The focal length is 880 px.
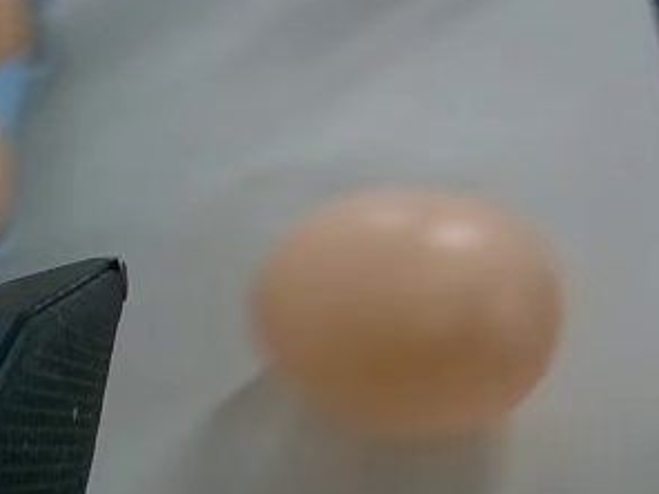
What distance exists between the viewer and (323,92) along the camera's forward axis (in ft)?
0.69

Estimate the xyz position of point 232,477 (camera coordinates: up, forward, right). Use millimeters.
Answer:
(-38, 147, -16)

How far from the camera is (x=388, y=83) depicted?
0.694 ft

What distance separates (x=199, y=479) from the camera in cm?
14.7

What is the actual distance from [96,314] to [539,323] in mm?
67

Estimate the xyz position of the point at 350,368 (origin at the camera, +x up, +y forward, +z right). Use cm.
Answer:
(-1.8, 12.9, 0.3)

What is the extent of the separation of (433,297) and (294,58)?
0.362ft

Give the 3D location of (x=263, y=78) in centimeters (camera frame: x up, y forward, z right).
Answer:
(4.1, 21.4, -1.6)

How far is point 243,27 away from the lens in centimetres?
22.7

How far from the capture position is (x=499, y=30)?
22.3cm

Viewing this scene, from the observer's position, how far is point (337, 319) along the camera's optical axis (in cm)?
12.8

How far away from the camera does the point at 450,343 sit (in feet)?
0.41

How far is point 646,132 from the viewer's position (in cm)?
19.9

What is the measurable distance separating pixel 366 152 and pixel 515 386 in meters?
0.08

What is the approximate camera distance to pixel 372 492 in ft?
0.47
